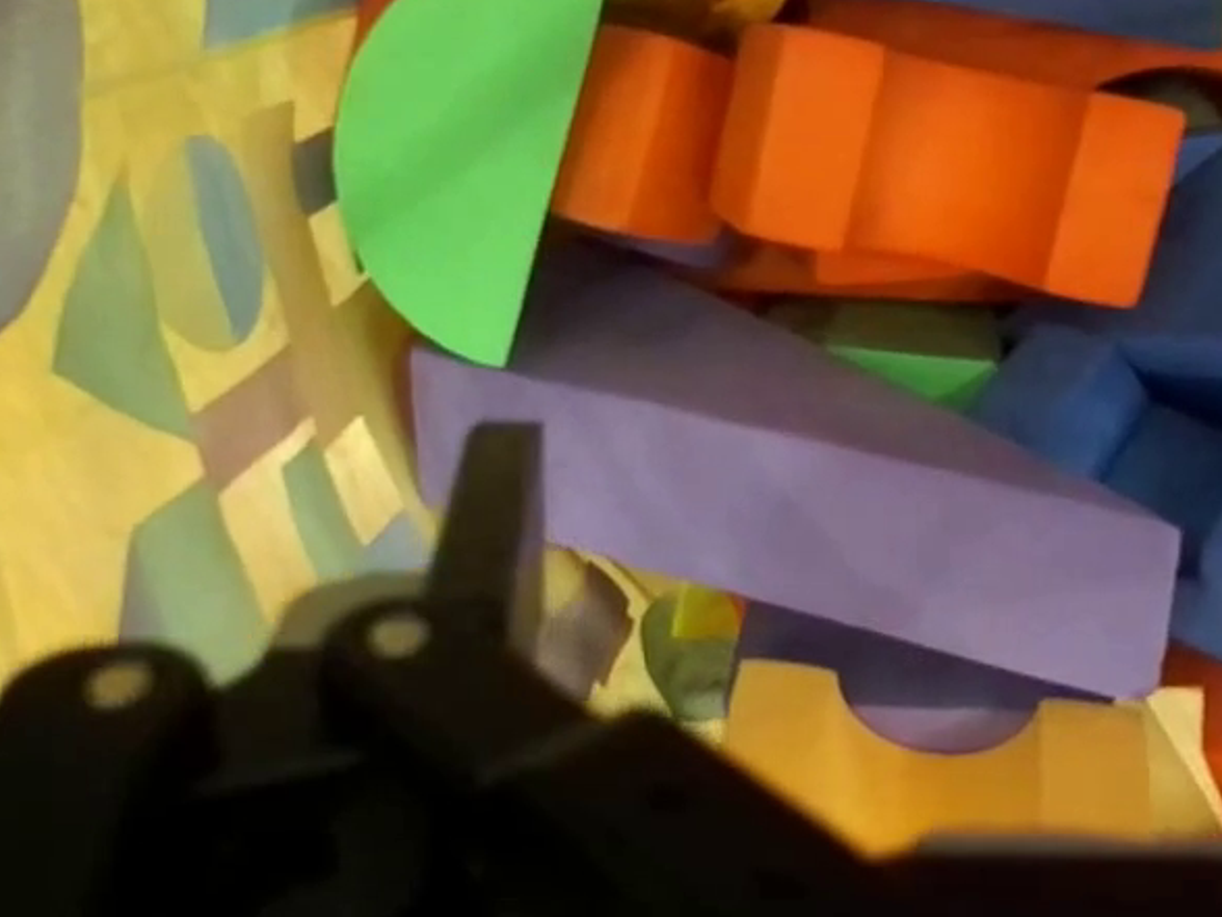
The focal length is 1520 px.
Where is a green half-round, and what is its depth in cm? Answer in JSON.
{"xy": [466, 142], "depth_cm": 27.2}
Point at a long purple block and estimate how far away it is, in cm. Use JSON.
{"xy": [809, 508], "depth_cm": 28.5}
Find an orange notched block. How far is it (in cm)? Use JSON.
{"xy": [954, 163], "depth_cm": 27.8}
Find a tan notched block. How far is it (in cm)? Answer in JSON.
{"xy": [934, 776], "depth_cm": 30.0}
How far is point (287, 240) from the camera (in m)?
0.291
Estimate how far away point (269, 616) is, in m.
0.267
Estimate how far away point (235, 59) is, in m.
0.267
